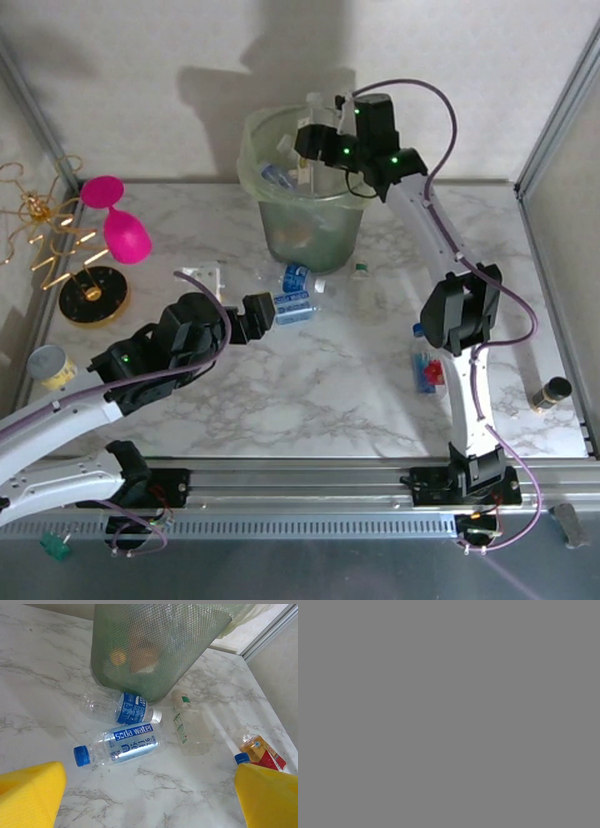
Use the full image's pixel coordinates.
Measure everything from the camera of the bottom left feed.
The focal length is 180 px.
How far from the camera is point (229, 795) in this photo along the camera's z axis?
40.0 centimetres

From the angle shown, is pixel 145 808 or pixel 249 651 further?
pixel 249 651

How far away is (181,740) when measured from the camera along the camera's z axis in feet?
1.300

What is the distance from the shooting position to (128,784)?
330mm

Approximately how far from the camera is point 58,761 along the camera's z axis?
1.006 feet

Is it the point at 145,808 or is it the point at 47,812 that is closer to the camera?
the point at 47,812

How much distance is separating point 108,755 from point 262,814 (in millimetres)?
272

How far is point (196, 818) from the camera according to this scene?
1.135 ft

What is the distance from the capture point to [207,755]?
0.434 meters

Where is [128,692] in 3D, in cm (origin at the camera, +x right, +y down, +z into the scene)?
(-4.1, -4.8, 38.4)

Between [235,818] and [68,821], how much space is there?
0.326 meters

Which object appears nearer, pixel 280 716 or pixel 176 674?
pixel 176 674

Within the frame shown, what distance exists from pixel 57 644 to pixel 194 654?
32.5 cm

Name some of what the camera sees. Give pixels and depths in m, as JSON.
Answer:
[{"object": "bin", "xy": [153, 650], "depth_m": 0.298}]

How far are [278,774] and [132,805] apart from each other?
283 millimetres

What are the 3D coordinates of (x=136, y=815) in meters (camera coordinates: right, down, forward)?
(-0.020, 0.171, 0.310)

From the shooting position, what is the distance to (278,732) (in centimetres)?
60.0

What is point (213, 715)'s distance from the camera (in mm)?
516
